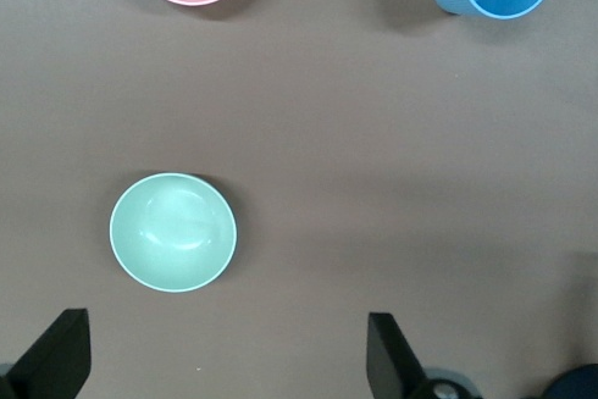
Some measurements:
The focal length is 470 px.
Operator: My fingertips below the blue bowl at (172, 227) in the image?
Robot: yes
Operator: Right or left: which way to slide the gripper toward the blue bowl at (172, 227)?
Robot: left
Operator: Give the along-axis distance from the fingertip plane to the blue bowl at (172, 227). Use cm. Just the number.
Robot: 37.6
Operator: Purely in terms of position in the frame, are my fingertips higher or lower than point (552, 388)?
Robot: higher
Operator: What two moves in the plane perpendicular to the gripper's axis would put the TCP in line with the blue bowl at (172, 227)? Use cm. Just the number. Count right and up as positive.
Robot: [-9.1, -7.3]
